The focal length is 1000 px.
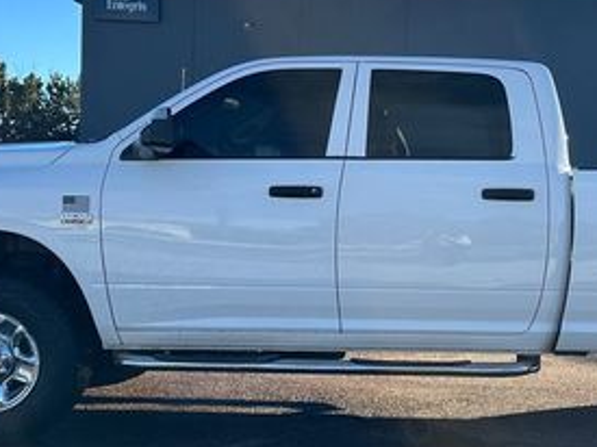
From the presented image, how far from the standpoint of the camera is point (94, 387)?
7.30m

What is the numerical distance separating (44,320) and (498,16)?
2617cm

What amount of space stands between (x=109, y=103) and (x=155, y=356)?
25418 millimetres

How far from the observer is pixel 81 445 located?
5.87 m

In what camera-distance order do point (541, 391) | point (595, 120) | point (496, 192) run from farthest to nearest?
point (595, 120) → point (541, 391) → point (496, 192)

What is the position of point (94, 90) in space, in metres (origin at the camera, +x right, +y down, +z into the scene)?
(-5.80, -3.86, 30.38)

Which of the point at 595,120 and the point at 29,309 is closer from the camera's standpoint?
the point at 29,309

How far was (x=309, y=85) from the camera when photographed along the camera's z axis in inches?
223

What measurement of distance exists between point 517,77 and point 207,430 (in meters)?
2.82

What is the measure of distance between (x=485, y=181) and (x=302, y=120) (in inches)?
42.3

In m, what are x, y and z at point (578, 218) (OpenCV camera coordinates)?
(1.48, -0.03, 5.17)

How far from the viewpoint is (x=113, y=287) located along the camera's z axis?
564 centimetres

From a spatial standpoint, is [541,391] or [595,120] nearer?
[541,391]

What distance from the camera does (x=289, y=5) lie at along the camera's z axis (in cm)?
3029

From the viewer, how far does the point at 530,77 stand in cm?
557

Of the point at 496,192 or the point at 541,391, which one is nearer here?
the point at 496,192

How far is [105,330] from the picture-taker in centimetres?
573

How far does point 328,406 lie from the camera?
22.3 ft

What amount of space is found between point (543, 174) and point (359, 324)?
1286mm

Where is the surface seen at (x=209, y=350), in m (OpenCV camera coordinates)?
(-0.48, 0.71, 5.72)

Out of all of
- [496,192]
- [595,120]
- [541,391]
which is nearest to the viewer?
[496,192]

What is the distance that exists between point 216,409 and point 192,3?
2463 centimetres

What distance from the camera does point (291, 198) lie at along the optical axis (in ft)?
17.8
